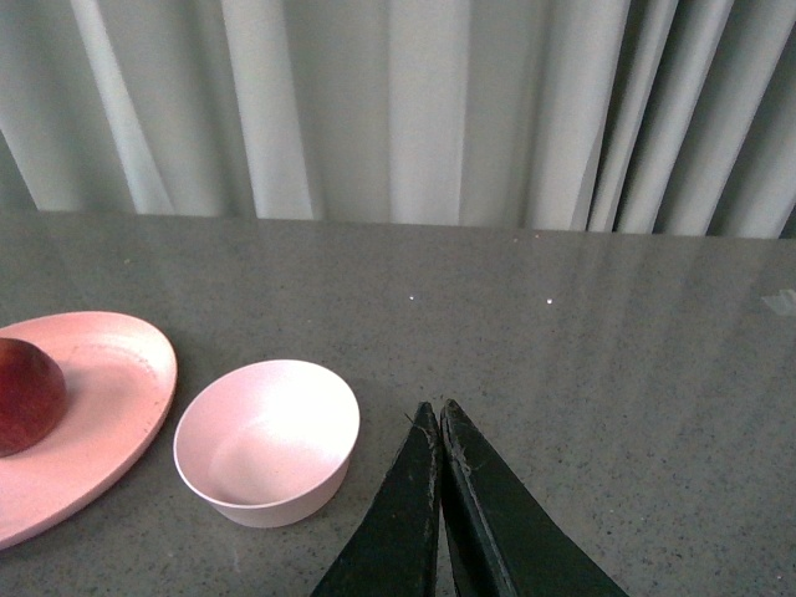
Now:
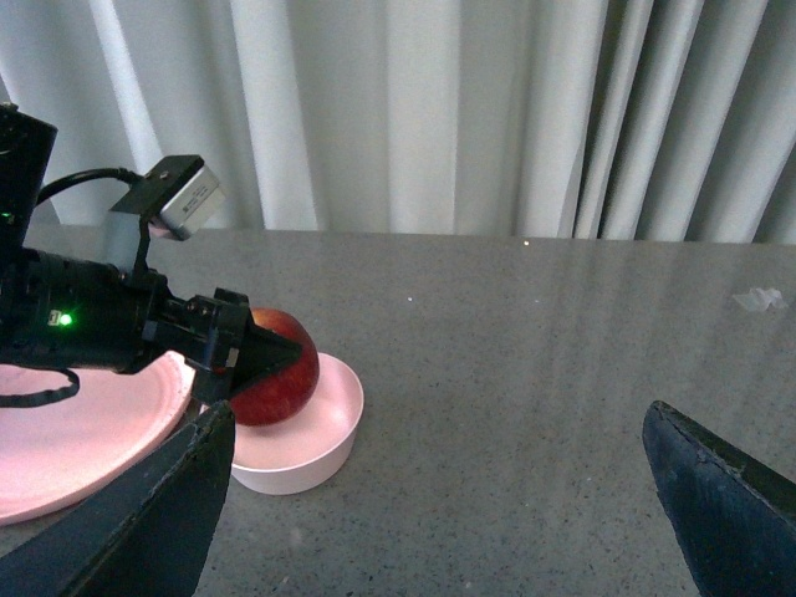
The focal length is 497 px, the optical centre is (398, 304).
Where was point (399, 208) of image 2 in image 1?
[401, 197]
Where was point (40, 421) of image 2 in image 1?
out of view
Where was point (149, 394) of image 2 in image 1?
[122, 406]
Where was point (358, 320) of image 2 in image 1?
[355, 321]
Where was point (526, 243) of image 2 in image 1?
[537, 236]
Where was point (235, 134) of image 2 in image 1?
[224, 115]
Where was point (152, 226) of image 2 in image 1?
moved
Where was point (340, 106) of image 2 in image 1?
[337, 85]
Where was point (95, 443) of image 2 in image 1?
[59, 463]
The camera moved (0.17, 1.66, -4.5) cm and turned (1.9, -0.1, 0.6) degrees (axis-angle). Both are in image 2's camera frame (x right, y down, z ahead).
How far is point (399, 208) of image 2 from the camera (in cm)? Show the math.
Same point in image 1: (401, 197)
Lens distortion: small
With the camera's turn undone = (401, 197) rotated by (-1.9, 0.1, -0.6) degrees = (401, 214)
Parallax in y = 214 − 208 = 6 px, too small to triangulate
Estimated depth ≈ 70.7 cm
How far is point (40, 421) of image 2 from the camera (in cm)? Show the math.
Same point in image 1: out of view, so can't triangulate
Estimated depth ≈ 40.8 cm
